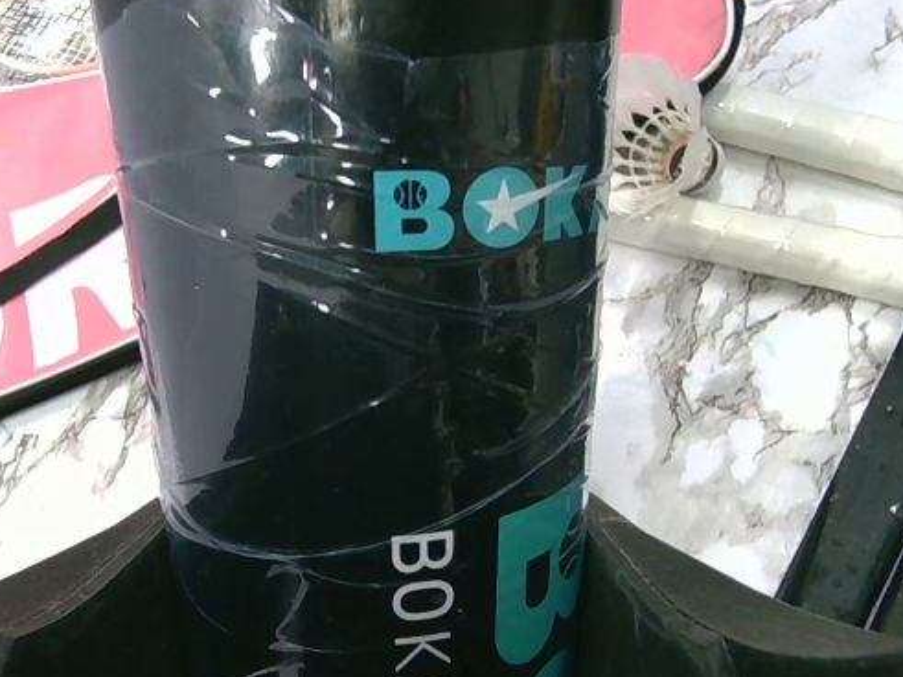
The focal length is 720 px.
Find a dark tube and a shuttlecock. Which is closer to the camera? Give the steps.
Dark tube: at (361, 135), depth ~ 7.1 cm
Shuttlecock: at (666, 155), depth ~ 32.2 cm
Compare the depths: 7.1 < 32.2
Closer: dark tube
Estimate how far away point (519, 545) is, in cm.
9.3
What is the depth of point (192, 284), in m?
0.08
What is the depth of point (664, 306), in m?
0.33
